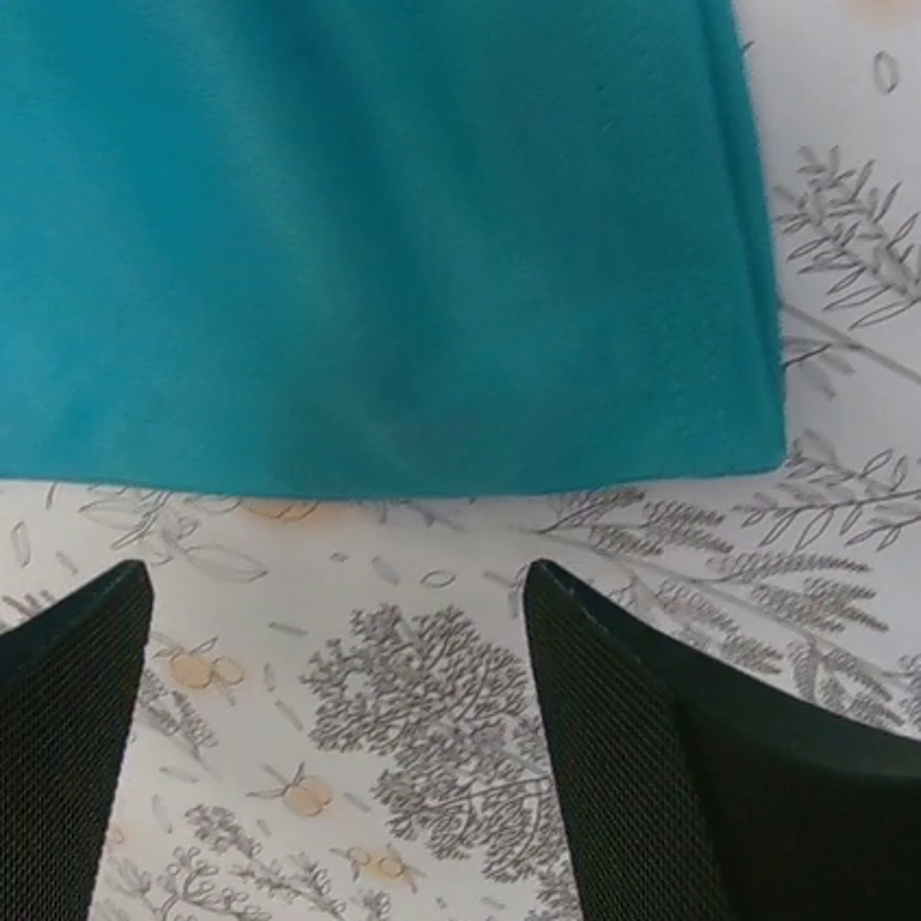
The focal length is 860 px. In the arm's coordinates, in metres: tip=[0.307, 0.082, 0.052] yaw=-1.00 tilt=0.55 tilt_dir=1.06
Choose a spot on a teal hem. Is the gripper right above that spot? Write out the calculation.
Teal hem: pixel (190, 197)
Where the gripper would land: (390, 485)
Error right in the picture ≈ -0.043 m
Error up in the picture ≈ 0.059 m
Picture right, in the arm's axes = (cos(yaw), sin(yaw)) = (cos(-1.00), sin(-1.00)) = (0.540, -0.841)
Picture up, in the arm's axes = (-sin(yaw), cos(yaw)) = (0.841, 0.540)
Move = error right × picture right + error up × picture up = -0.043 × (0.540, -0.841) + 0.059 × (0.841, 0.540) = (0.026, 0.068) m
Target = tip + move = (0.307, 0.082) + (0.026, 0.068) = (0.333, 0.150) m
Distance to move = √(0.026² + 0.068²) = 0.073 m
Lined up (within 0.02 m)? 0.073 ≥ 0.02, so no
